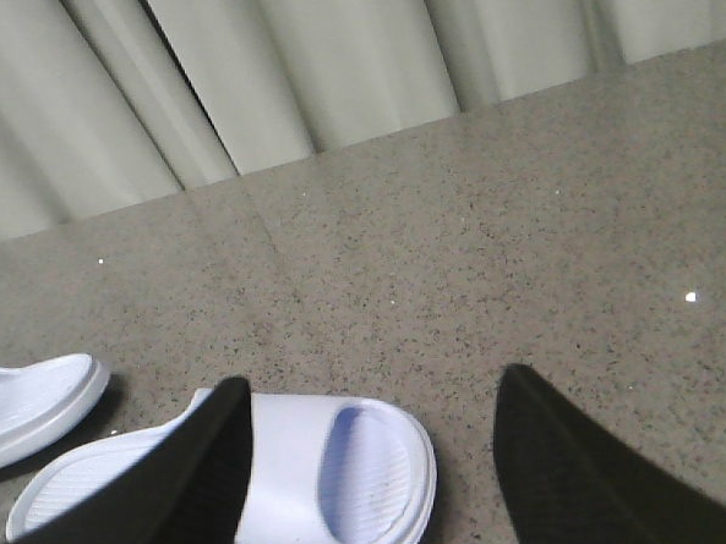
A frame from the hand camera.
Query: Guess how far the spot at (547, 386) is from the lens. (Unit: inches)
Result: Around 4.0 inches
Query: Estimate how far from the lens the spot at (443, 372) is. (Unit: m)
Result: Around 0.350 metres
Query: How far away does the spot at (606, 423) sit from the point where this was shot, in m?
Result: Around 0.288 metres
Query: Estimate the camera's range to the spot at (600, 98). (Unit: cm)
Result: Around 55.1 centimetres
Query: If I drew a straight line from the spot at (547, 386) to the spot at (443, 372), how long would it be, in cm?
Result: Around 25.1 centimetres
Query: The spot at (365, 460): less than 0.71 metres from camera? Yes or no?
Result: Yes
